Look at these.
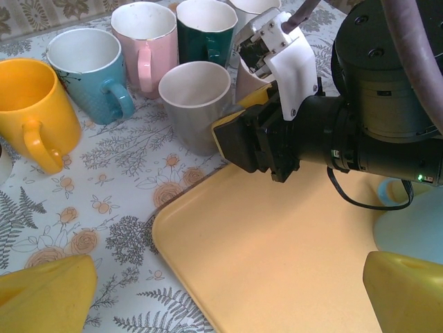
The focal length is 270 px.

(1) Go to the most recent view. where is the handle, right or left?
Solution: left
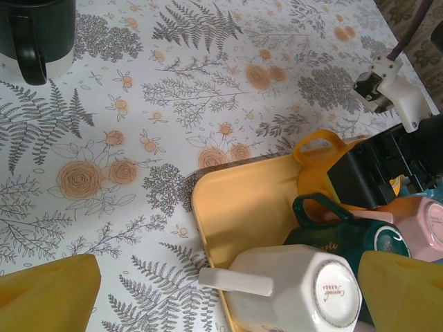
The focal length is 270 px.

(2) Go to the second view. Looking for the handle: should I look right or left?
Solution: left
